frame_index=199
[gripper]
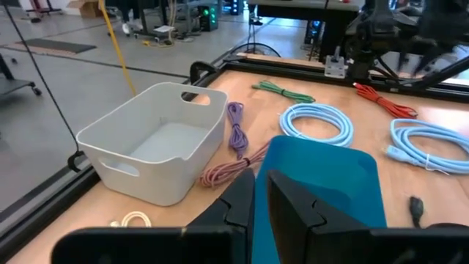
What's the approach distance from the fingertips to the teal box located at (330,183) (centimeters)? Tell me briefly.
Roughly 19.0 centimeters.
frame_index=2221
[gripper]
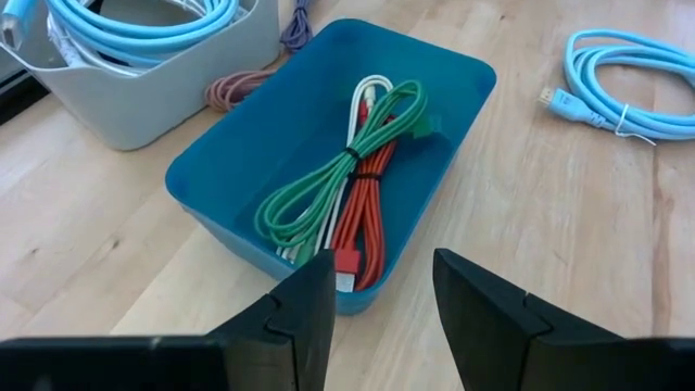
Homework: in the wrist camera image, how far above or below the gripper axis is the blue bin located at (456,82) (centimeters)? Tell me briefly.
The blue bin located at (456,82) is 4.9 centimeters up.
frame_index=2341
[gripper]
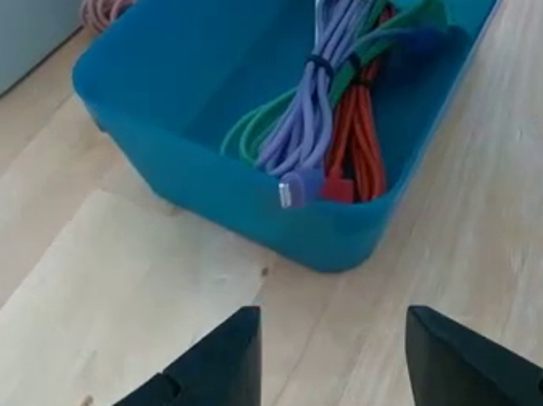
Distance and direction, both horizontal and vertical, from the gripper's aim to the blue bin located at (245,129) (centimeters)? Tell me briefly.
Shift it 2.8 centimeters left and 1.8 centimeters up.
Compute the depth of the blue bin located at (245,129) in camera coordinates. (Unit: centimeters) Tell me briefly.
24.1 centimeters, roughly.
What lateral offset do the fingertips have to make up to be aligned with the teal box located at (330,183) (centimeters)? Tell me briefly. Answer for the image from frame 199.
11.9 centimeters right to line up with the teal box located at (330,183).
